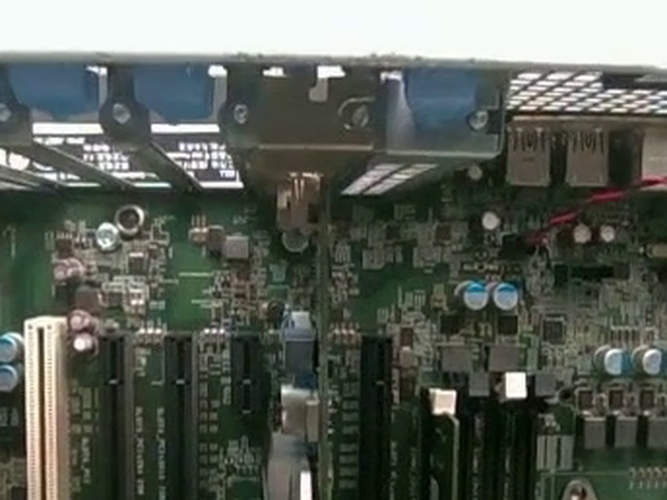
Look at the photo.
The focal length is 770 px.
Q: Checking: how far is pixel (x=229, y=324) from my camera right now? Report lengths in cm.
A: 23.9cm
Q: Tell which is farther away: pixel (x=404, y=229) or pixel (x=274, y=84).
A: Pixel (x=404, y=229)
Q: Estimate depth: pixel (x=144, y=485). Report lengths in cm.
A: 23.6cm
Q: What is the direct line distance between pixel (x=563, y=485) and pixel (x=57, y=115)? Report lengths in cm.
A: 19.8cm
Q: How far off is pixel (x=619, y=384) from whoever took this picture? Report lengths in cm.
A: 24.9cm
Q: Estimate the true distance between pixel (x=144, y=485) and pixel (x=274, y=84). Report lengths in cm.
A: 15.6cm
